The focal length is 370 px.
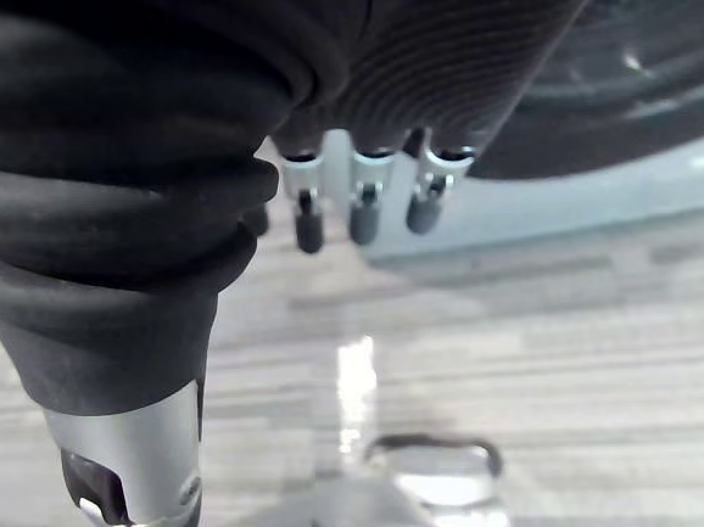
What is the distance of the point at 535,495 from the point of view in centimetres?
49.2

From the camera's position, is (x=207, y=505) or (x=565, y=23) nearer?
(x=565, y=23)

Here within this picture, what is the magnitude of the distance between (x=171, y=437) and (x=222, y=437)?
63.3cm

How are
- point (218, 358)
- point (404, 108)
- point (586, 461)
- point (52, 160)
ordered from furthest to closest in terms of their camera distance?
point (218, 358)
point (586, 461)
point (404, 108)
point (52, 160)

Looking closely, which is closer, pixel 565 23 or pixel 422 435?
pixel 565 23

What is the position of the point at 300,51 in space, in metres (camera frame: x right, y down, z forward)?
(-0.007, -0.027, 0.049)

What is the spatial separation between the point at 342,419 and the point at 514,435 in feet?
0.84

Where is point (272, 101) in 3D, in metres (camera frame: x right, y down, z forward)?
(-0.012, -0.025, 0.058)

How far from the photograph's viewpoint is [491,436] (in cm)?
52.9

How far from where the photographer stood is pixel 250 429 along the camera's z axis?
61.0cm

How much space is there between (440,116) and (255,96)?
4.6 cm

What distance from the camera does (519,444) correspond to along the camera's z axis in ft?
1.70

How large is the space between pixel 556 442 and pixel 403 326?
0.878 ft

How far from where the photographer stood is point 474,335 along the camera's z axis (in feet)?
1.92

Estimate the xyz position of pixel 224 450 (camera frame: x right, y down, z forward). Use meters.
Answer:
(-0.217, 0.320, 0.607)

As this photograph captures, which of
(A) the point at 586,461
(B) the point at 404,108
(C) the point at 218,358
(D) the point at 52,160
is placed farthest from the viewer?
(C) the point at 218,358

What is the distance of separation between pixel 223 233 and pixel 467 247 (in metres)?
0.62

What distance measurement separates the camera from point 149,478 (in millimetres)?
73

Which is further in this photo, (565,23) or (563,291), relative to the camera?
(563,291)

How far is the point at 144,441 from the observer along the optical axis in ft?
0.23

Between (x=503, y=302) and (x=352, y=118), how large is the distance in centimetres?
57.1

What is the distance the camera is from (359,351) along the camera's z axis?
615 millimetres

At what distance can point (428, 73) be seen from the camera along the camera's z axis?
0.218 ft
